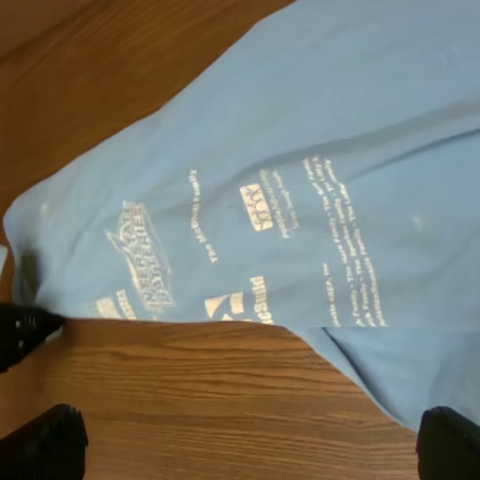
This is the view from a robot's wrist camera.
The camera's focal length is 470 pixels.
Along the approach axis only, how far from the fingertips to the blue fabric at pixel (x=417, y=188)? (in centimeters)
26.5 centimeters

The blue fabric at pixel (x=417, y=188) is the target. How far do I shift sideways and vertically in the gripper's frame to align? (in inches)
4.8 inches to the right, then 1.0 inches down

